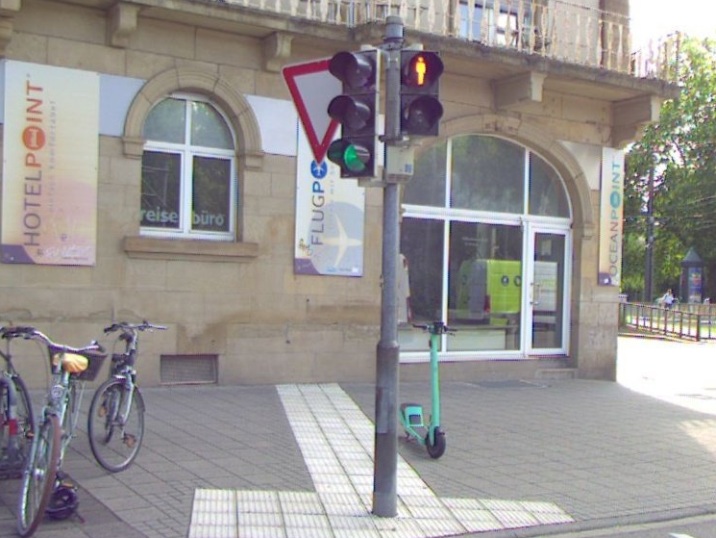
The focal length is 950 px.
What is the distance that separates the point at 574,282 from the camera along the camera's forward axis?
15762 millimetres

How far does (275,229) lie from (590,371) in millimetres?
6360

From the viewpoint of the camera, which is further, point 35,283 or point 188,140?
point 188,140

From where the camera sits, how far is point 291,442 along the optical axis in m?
8.28

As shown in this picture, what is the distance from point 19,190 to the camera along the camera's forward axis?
10741 millimetres

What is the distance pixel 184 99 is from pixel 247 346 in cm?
318

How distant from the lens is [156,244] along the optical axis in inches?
456

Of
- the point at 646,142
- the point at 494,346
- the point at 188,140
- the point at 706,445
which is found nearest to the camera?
the point at 706,445

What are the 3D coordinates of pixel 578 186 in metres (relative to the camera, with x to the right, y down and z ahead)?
(3.59, -1.30, 15.74)

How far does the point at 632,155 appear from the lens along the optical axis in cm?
7575

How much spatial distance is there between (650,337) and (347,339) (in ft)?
66.1

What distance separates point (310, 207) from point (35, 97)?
3.87 m

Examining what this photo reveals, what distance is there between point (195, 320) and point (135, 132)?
2.37 m

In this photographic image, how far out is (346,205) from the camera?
13200mm

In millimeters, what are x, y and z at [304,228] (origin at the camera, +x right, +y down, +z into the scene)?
(-740, -528, 12854)

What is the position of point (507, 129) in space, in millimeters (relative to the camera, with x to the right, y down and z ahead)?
(2317, -2080, 14946)

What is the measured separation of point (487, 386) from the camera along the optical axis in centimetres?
1290

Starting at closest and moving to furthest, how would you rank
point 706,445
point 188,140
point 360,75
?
point 360,75 → point 706,445 → point 188,140

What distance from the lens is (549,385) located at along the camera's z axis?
44.5 feet

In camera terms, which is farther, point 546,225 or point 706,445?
point 546,225

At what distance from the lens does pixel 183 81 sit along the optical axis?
12.0 meters

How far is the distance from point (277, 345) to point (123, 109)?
3.54 metres

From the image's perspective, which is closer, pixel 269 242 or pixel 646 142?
pixel 269 242
